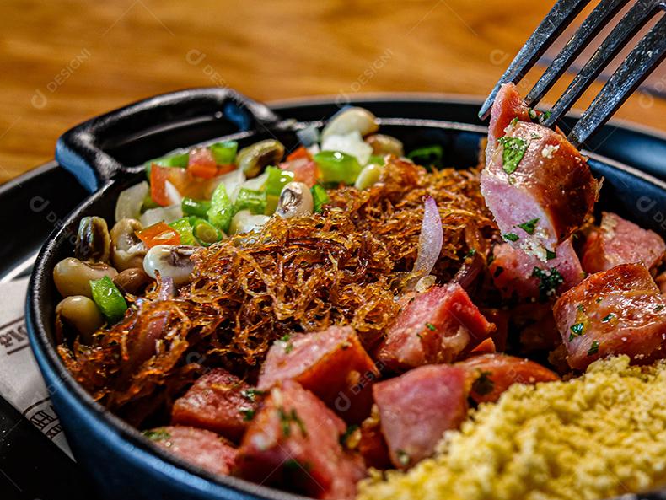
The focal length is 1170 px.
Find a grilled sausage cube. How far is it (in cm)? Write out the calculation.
Pixel: (298, 446)
Opposite edges: (258, 412), (355, 493)
Apparent span = sqrt((355 - 258)^2 + (493 - 412)^2) = 126 px
True span ≈ 2.8 cm
Depth = focal length * true span / apparent span = 1170 * 2.8 / 126 = 26.0 cm
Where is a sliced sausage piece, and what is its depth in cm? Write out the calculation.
Pixel: (533, 179)
Opposite edges: (500, 89), (555, 250)
Apparent span = sqrt((555 - 500)^2 + (250 - 89)^2) = 170 px
True span ≈ 4.4 cm
Depth = focal length * true span / apparent span = 1170 * 4.4 / 170 = 30.3 cm
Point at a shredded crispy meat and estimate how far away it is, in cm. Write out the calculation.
Pixel: (281, 287)
Opposite edges: (80, 382), (477, 193)
Apparent span = sqrt((477 - 80)^2 + (382 - 193)^2) = 440 px
True span ≈ 11.6 cm
Depth = focal length * true span / apparent span = 1170 * 11.6 / 440 = 30.8 cm
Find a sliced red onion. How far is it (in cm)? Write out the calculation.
Pixel: (428, 239)
Opposite edges: (423, 276), (433, 198)
Apparent span = sqrt((433 - 423)^2 + (276 - 198)^2) = 79 px
True span ≈ 2.2 cm
Depth = focal length * true span / apparent span = 1170 * 2.2 / 79 = 32.6 cm
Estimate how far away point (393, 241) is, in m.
0.33
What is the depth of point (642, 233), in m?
0.34
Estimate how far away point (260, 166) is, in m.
0.37
